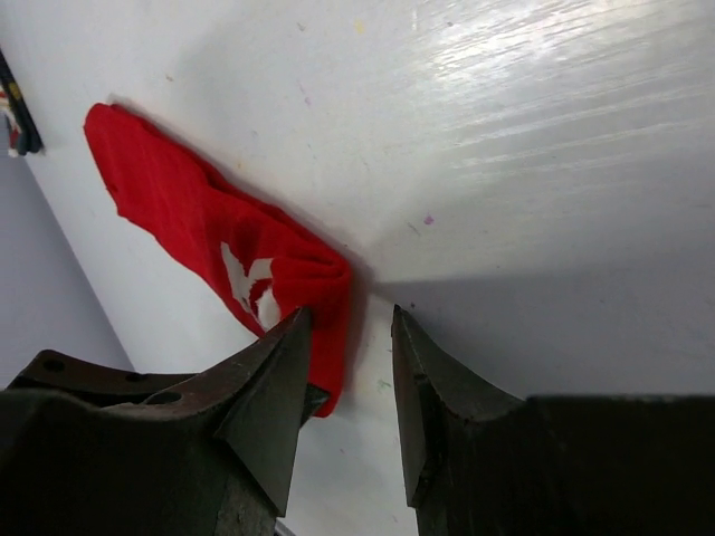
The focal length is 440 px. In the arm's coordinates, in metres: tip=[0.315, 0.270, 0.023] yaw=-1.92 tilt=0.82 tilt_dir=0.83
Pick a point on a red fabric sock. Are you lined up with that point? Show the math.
Red fabric sock: pixel (266, 265)
Going straight down, the gripper lands at: (376, 304)
Gap right in the image ≈ -0.043 m
Gap up in the image ≈ 0.005 m
Image right, in the arm's axes = (cos(yaw), sin(yaw)) = (cos(-1.92), sin(-1.92)) = (-0.342, -0.940)
Image up, in the arm's axes = (-sin(yaw), cos(yaw)) = (0.940, -0.342)
Move = gap right × image right + gap up × image up = -0.043 × (-0.342, -0.940) + 0.005 × (0.940, -0.342) = (0.019, 0.039) m
New position = tip + move = (0.315, 0.270) + (0.019, 0.039) = (0.334, 0.309) m
Distance to move = √(0.019² + 0.039²) = 0.043 m
Lined up (within 0.02 m)? 0.043 ≥ 0.02, so no
